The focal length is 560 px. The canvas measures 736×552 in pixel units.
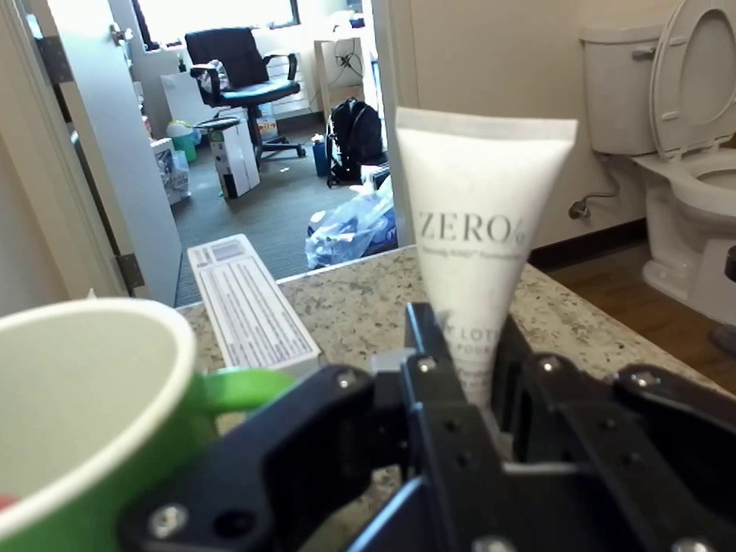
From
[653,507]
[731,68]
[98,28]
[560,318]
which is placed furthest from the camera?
[98,28]

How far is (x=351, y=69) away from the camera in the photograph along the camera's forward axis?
365.4 cm

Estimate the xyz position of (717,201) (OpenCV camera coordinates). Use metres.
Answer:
(0.861, -0.184, 1.413)

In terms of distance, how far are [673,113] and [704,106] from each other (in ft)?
0.364

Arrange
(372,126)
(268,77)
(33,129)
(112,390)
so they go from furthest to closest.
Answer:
(268,77) > (372,126) > (33,129) > (112,390)

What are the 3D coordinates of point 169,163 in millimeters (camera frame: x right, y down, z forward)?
(-1019, -578, 2865)

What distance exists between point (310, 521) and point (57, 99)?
5.016ft

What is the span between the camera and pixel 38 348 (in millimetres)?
136

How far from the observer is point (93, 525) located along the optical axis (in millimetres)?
91

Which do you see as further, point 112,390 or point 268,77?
point 268,77

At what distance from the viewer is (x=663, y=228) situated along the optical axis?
171.4cm

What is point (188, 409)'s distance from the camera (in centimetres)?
10.8

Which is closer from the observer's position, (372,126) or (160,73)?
(372,126)

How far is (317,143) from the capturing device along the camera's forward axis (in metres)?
2.934

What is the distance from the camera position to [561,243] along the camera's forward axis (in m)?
1.916

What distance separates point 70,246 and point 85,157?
0.823ft

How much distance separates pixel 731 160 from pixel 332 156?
5.770ft

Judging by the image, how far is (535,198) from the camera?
14.1 centimetres

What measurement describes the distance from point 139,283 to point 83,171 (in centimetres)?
35.9

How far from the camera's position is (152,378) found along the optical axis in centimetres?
12.9

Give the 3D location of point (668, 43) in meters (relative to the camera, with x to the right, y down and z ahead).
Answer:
(0.742, -0.576, 1.418)

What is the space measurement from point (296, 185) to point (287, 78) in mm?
788

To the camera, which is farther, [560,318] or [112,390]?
[560,318]
